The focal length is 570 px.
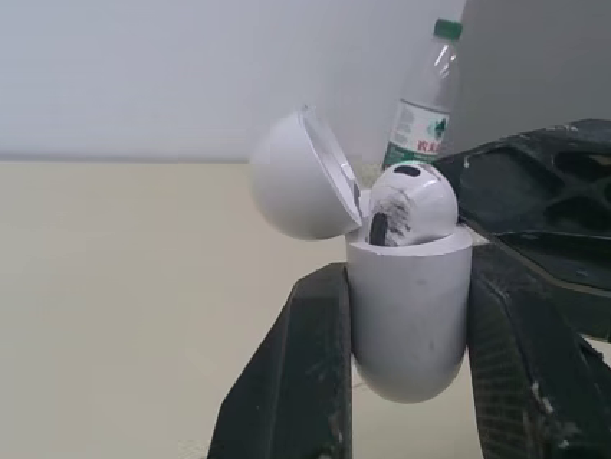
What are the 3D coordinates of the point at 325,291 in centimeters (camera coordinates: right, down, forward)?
(0.3, 0.9, 8.3)

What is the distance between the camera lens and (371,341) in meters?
0.09

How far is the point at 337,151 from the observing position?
0.290 feet

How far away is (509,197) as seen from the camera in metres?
0.09

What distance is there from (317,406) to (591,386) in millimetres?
31

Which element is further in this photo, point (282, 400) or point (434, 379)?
point (434, 379)

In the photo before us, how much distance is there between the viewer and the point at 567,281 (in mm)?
83

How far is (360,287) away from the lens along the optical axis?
0.09m

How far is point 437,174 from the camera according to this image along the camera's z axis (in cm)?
8.4

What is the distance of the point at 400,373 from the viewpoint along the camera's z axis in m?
0.09

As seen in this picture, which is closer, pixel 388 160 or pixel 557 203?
pixel 557 203

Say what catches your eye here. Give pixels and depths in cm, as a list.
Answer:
- white earbud case (406, 321): 8.2 cm

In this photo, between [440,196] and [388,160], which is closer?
[440,196]

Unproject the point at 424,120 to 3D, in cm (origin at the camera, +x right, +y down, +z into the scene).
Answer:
(13.3, -12.2, 62.6)

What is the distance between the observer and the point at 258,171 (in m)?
0.09

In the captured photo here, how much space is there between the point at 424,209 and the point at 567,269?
24 millimetres

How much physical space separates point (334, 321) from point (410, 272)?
13 mm

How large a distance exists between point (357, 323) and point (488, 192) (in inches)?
1.20
